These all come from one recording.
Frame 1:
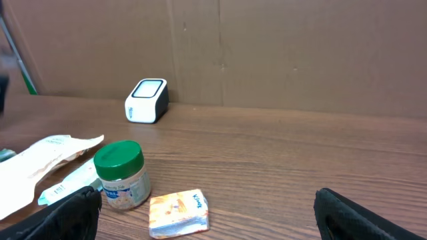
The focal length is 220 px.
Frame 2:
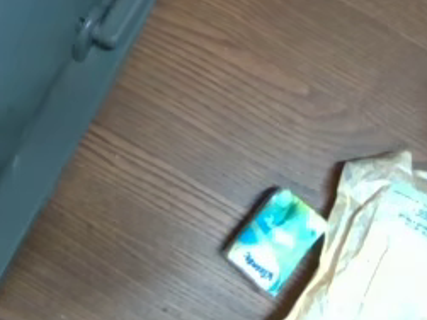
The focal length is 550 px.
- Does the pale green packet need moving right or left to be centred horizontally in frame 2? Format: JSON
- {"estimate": "left"}
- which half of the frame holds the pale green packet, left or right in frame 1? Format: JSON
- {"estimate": "left"}
